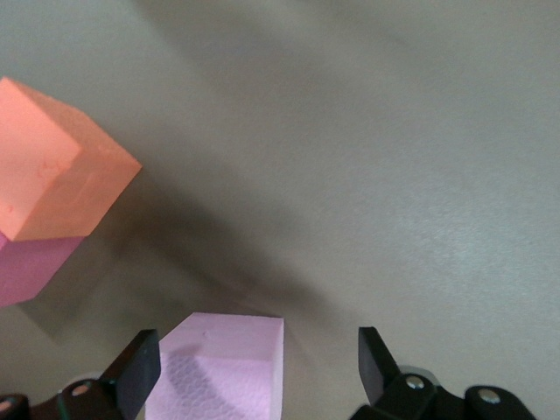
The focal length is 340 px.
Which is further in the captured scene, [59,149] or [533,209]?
[533,209]

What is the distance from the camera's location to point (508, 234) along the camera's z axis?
19.8cm

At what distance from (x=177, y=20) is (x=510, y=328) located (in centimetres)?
28.5

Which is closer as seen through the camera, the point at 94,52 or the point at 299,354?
the point at 299,354

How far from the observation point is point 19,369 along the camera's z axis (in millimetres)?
233

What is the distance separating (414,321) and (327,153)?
0.12 m

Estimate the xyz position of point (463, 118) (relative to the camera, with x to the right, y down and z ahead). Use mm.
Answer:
(109, -56, 203)

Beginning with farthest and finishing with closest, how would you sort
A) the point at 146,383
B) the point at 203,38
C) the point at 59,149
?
1. the point at 203,38
2. the point at 59,149
3. the point at 146,383

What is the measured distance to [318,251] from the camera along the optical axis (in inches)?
8.31

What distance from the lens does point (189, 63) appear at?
22.3 centimetres

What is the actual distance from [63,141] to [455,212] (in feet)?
0.72

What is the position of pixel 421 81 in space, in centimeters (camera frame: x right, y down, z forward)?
(8.5, -7.9, 20.6)

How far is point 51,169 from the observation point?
0.17 m

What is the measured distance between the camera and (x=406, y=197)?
206mm

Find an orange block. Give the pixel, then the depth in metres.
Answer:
[52,171], 0.168 metres

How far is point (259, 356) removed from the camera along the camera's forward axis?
0.511 ft

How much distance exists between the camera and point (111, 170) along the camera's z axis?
201 mm

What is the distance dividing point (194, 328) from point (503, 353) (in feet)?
0.59
